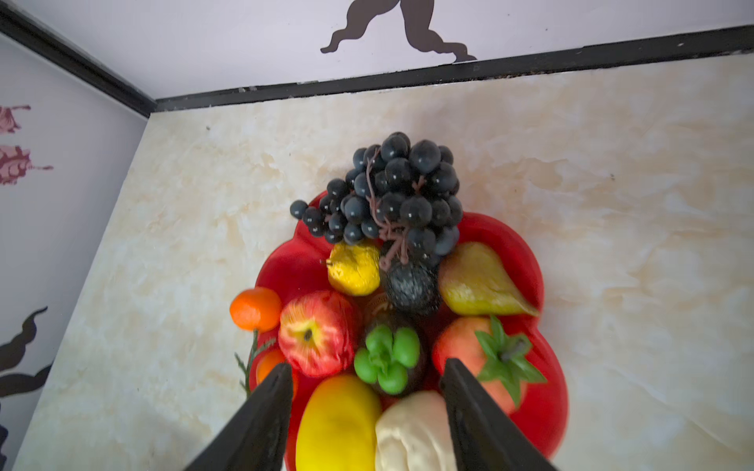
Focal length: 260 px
The avocado sits on which side of the fingers, left or right?
[A] right
[B] left
[A]
In the approach direction, what's the distance between the fingertips and the apple?
[A] 3.5 inches
[B] 2.1 inches
[A]
Test item: indicate whether the pear is located left or right of the gripper.
[A] left
[B] right
[B]
Compute the distance between the fingertips and the red scalloped bowl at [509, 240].
[A] 14.4 inches
[B] 5.8 inches
[C] 9.2 inches
[B]
hand lined up w/ the apple to within 2 inches?
[A] Yes
[B] No
[B]
